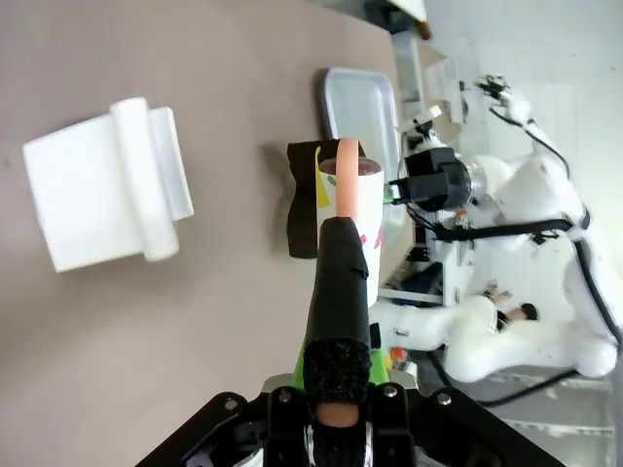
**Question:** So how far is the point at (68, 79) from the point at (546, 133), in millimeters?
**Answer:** I get 3681 millimetres.

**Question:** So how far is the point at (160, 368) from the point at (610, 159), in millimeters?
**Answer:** I get 3754 millimetres.

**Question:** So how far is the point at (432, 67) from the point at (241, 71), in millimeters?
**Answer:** I get 1834 millimetres.

